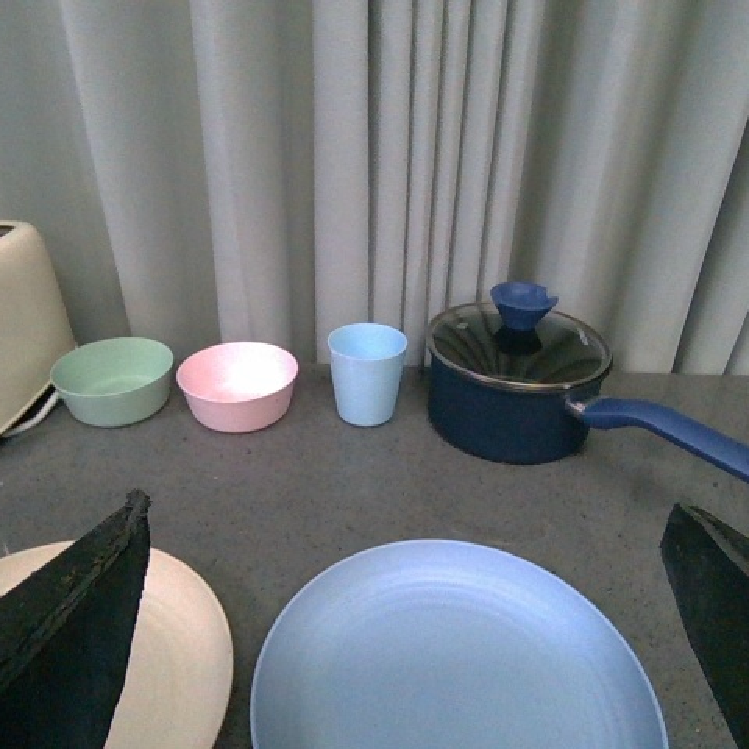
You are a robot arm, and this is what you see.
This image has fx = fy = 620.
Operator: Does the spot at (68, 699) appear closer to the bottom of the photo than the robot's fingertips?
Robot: Yes.
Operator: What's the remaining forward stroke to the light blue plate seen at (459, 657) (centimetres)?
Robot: 17.2 centimetres more.
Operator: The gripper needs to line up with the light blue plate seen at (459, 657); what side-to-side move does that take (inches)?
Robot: Roughly 2.3 inches to the right for the light blue plate seen at (459, 657).
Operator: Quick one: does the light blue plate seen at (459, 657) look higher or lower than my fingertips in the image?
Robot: The light blue plate seen at (459, 657) is lower in the image.
